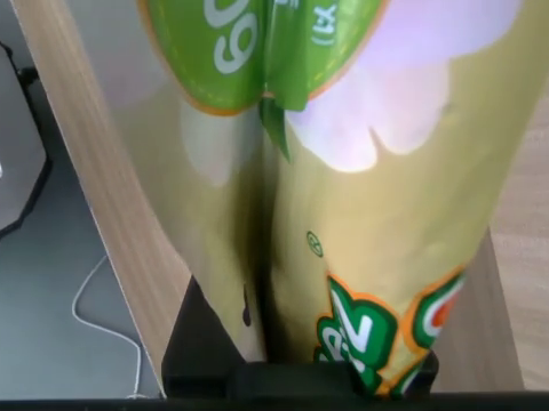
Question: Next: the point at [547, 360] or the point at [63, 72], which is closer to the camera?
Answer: point at [63, 72]

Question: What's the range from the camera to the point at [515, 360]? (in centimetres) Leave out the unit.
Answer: 52.6

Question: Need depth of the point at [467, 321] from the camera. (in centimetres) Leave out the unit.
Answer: 48.3

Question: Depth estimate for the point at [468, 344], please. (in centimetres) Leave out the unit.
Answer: 48.4

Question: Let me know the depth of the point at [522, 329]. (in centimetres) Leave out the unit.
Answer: 49.6

